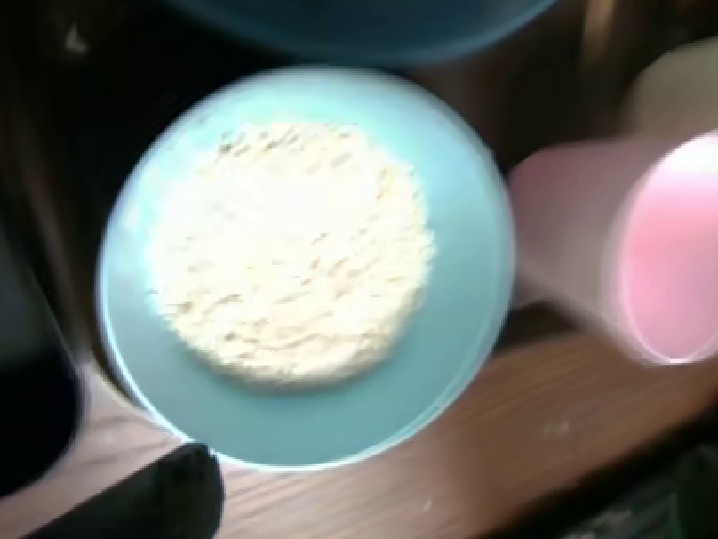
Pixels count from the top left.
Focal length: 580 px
Of the spot at pixel (484, 468) and the spot at pixel (283, 386), the one with the larger depth is the spot at pixel (484, 468).
The spot at pixel (694, 267) has a depth from the camera of 190 mm.
The spot at pixel (70, 264) lies at roughly 184 mm from the camera.
From where the picture was taken, the spot at pixel (379, 150) is about 201 mm away.
The camera sees the spot at pixel (327, 363) at a depth of 211 mm.
The spot at pixel (70, 264) and the spot at pixel (327, 363) are 86 mm apart.
In camera coordinates, the spot at pixel (500, 376) has a depth of 262 mm.
As the crow flies, the spot at pixel (484, 468) to the spot at pixel (379, 150) is 162 mm.
